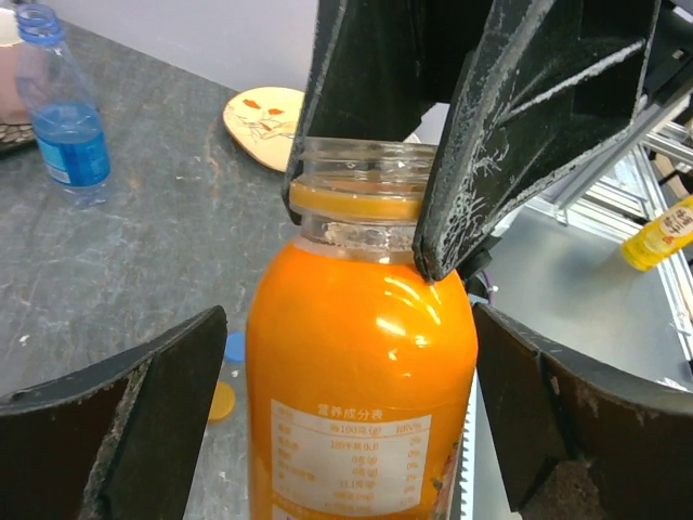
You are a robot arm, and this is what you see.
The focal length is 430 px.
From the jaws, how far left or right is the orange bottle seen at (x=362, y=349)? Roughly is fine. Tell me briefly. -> 4 millimeters to the right, more or less.
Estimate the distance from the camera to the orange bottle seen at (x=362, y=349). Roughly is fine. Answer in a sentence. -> The orange bottle seen at (x=362, y=349) sits about 89 millimeters away.
